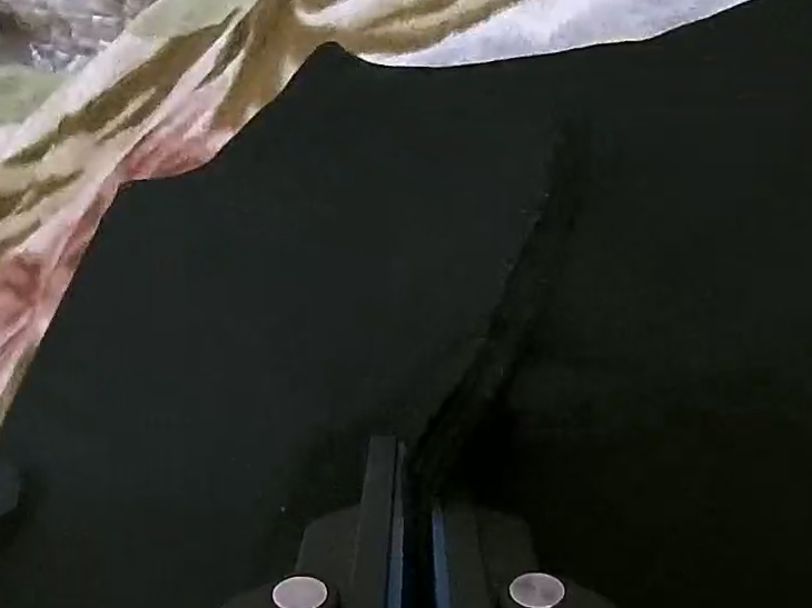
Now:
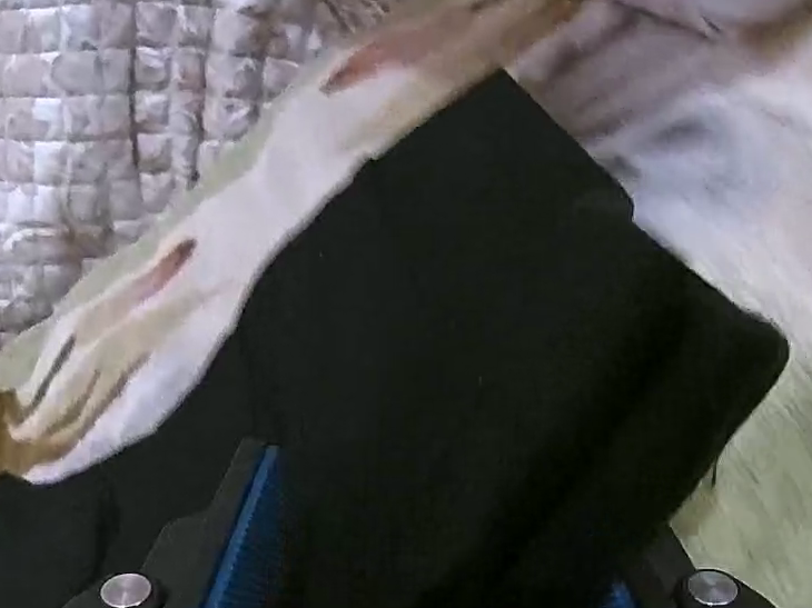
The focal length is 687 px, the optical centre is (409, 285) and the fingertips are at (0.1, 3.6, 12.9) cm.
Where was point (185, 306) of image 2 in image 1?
out of view
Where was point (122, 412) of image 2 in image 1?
[556, 11]
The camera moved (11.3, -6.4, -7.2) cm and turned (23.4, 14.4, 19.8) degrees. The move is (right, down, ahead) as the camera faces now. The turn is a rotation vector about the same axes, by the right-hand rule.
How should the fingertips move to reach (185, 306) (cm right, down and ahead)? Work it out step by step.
In image 1: out of view, so can't triangulate
Estimated depth ≈ 33.2 cm
Right of the camera ≈ -11.3 cm
Down from the camera ≈ 1.1 cm
From the fingertips = (right, down, depth) - fingertips = (-11.3, 1.1, 33.2) - (0.1, 3.6, 12.9) = (-11.4, -2.5, 20.3) cm
Is that point where the fingertips would close? no
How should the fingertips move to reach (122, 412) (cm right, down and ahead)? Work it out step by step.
In image 1: (556, 11)
Lens distortion: too large to triangulate
Estimated depth ≈ 30.6 cm
Right of the camera ≈ -13.8 cm
Down from the camera ≈ 6.2 cm
From the fingertips = (right, down, depth) - fingertips = (-13.8, 6.2, 30.6) - (0.1, 3.6, 12.9) = (-13.9, 2.6, 17.7) cm
Is that point where the fingertips would close? no
